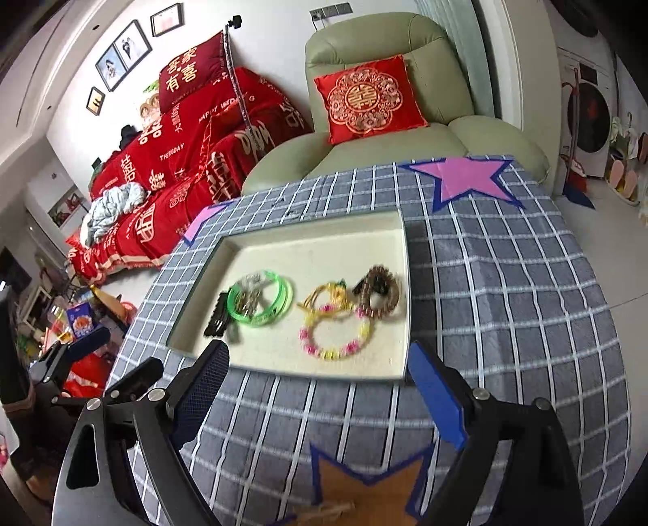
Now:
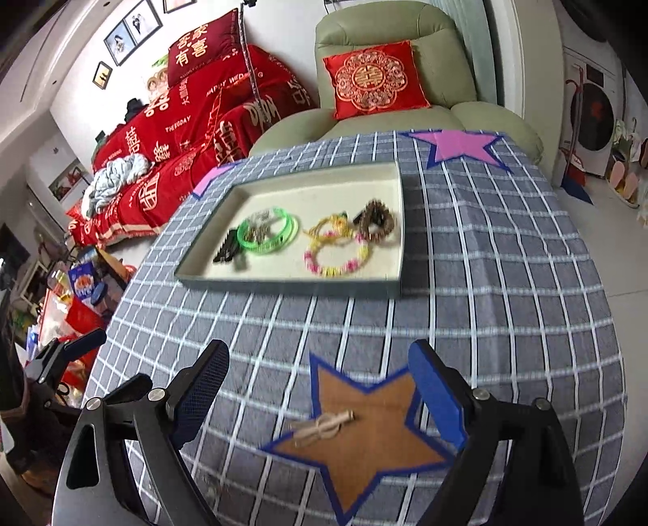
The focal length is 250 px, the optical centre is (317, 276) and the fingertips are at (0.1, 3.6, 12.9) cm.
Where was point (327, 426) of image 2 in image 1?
[329, 513]
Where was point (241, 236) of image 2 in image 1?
[231, 304]
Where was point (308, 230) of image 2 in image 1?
[303, 302]
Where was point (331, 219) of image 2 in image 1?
[329, 288]
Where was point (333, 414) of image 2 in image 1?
[335, 503]
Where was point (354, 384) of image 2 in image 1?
[355, 476]
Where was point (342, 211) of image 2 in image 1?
[341, 279]
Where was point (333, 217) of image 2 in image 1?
[331, 285]
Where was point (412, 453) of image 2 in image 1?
out of view
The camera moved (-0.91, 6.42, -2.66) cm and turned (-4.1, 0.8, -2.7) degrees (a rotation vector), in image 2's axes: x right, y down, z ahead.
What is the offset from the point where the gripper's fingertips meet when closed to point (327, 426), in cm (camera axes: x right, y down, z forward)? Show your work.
In image 1: (329, 513)
Lens distortion: too large to triangulate
Depth ≈ 17.6 cm
Right of the camera ≈ 0.8 cm
Down from the camera ≈ 12.2 cm
Offset = (right, down, depth) − fingertips = (0.8, 12.2, 17.6) − (0.1, 3.6, 12.9) = (0.7, 8.6, 4.7) cm
Between the fingers? no
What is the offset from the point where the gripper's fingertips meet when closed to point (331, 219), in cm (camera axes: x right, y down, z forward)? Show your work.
In image 1: (329, 288)
Lens distortion: small
Without the rotation = (329, 288) rotated by (4.1, -0.8, 2.7) degrees = (325, 271)
Shift in y = 271 − 219 = 52 px
Pixels from centre = 271 − 276 = -5 px
Depth = (focal length × move down − pixels from centre × move ahead) ÷ shift = (250 × 6.42 − (-5) × (-2.66)) ÷ 52 = (1605 − 13.3) ÷ 52 = 1591.7 ÷ 52 = 30.6 cm
Right of the camera ≈ 1.8 cm
Down from the camera ≈ -7.1 cm
Offset = (right, down, depth) − fingertips = (1.8, -7.1, 30.6) − (0.1, 3.6, 12.9) = (1.7, -10.7, 17.7) cm
Between the fingers? no
